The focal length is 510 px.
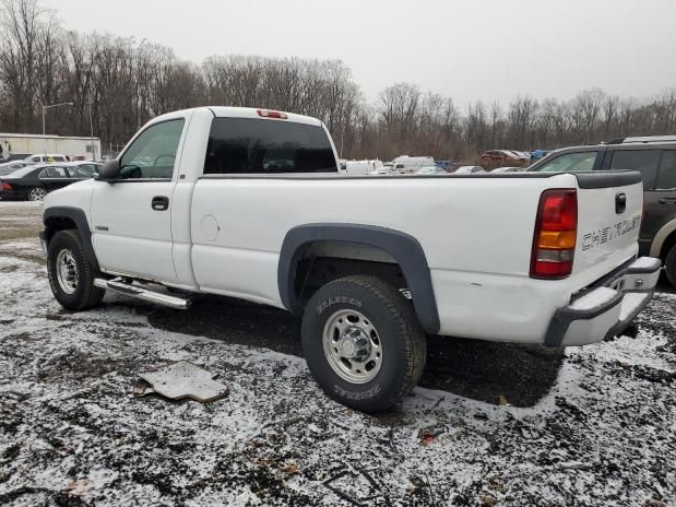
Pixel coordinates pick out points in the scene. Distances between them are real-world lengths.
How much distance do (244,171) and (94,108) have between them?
3291 inches

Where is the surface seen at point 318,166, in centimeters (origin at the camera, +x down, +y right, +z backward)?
(-87, -20, -504)

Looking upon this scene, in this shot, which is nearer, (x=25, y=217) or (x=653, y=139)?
(x=653, y=139)

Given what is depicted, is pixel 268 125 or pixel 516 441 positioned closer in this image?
pixel 516 441

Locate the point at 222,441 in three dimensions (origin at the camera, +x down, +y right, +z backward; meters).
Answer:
(1.07, -0.65, -2.85)

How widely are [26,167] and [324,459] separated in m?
23.4

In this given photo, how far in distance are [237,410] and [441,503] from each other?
1418mm

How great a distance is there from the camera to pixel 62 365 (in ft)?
12.8

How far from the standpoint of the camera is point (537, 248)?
98.8 inches

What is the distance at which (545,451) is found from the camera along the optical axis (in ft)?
9.20

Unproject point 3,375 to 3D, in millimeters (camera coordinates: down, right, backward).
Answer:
(893, -2450, -3688)

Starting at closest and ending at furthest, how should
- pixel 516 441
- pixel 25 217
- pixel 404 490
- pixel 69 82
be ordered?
pixel 404 490
pixel 516 441
pixel 25 217
pixel 69 82

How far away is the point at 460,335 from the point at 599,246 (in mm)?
967

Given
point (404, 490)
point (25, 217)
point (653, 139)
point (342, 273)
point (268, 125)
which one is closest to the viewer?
point (404, 490)

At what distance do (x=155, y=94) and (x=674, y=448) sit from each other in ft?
282

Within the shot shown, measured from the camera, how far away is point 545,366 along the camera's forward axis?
13.2 feet

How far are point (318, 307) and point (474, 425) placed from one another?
120 cm

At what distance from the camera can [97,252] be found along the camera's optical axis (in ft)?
16.3

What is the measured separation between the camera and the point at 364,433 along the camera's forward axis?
2.97 meters

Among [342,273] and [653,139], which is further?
[653,139]

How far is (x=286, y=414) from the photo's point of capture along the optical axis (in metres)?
3.16

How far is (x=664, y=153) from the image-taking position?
252 inches

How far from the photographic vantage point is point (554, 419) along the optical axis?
10.4 ft
